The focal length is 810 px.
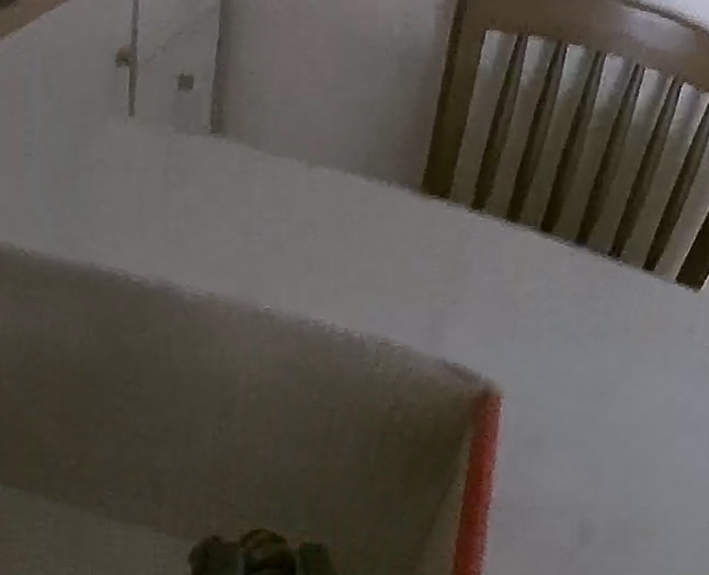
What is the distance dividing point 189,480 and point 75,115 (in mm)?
341

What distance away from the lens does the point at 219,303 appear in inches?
8.79

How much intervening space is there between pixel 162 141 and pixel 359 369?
0.331m

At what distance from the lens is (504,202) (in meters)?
1.131

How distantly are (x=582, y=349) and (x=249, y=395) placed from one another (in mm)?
235

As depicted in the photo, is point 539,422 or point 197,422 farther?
point 539,422

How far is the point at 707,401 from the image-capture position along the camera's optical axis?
15.93 inches

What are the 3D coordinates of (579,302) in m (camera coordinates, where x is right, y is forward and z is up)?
(0.127, 0.449, -0.007)

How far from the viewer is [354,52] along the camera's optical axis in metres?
1.138

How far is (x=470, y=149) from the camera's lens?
1.096 metres

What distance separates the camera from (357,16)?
3.637ft

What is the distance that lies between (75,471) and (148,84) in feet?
2.420

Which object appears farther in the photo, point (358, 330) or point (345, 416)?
point (358, 330)

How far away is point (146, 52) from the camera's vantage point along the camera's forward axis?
2.917ft

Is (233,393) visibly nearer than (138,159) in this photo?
Yes

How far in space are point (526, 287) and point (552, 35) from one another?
0.628 m

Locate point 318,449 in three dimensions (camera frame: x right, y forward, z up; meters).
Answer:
(-0.011, 0.243, -0.049)

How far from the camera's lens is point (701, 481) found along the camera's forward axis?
0.357 meters

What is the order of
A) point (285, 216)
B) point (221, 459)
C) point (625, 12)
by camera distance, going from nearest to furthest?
point (221, 459) → point (285, 216) → point (625, 12)

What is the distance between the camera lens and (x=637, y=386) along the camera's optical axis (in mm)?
403

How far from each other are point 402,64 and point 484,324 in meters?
0.791

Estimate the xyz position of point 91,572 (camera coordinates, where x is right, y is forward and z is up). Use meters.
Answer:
(-0.091, 0.263, -0.099)

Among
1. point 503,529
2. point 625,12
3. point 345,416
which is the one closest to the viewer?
point 345,416
